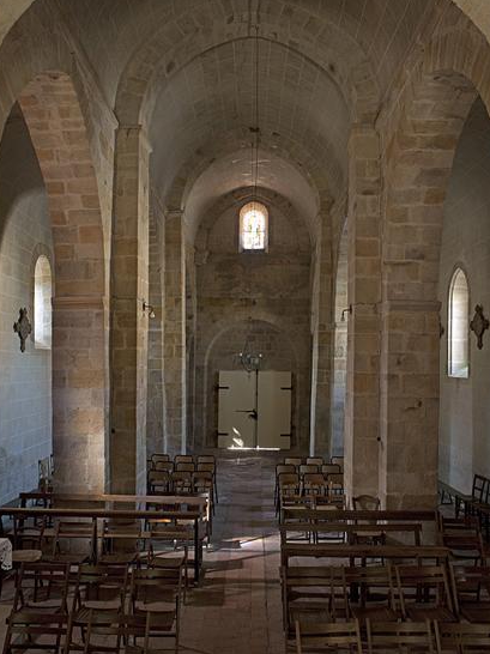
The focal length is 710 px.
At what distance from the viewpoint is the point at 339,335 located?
17.2 m

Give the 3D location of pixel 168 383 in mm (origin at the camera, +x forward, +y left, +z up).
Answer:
(17976, 1926, -1430)

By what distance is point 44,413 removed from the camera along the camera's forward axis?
14.3m

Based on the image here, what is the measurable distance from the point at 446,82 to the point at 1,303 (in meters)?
7.82

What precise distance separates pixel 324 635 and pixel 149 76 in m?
8.27

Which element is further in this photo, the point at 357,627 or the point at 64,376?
the point at 64,376

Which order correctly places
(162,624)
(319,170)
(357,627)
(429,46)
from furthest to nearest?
(319,170), (429,46), (162,624), (357,627)

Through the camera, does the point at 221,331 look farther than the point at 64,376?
Yes

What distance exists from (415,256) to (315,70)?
4565 millimetres

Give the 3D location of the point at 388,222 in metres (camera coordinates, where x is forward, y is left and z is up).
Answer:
(9.66, -1.95, 1.42)

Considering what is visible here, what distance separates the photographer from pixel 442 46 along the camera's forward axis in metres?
7.11

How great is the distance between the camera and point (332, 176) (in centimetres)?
1627

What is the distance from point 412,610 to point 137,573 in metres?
2.62

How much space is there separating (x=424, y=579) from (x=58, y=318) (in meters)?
6.02

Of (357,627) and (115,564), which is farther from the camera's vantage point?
(115,564)

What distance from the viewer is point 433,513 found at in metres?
8.45

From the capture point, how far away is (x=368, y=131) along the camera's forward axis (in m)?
10.6

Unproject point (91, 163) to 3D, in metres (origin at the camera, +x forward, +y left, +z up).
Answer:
(9.48, 2.03, 2.17)

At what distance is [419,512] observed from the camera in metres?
8.52

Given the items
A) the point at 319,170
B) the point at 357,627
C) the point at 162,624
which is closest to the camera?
the point at 357,627

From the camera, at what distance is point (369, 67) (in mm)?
10499

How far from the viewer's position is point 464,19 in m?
6.45

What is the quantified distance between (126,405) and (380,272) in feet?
14.1
